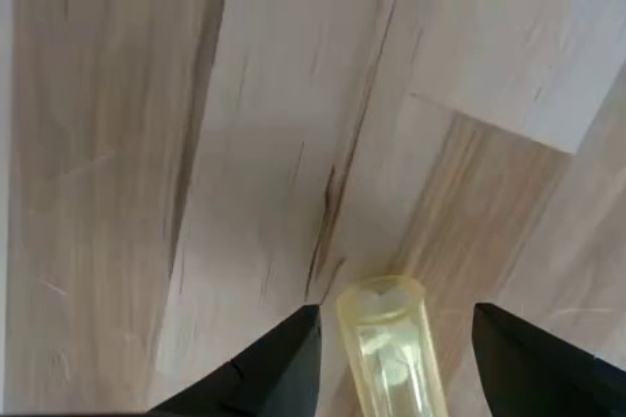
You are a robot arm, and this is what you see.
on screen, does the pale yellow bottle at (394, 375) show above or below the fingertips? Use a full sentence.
In the photo, the pale yellow bottle at (394, 375) is below the fingertips.

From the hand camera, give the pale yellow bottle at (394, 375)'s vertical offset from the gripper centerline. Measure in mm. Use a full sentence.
The tool-frame vertical offset from the gripper line to the pale yellow bottle at (394, 375) comes out to 22 millimeters down.

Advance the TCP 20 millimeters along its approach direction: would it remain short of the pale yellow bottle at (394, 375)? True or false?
False

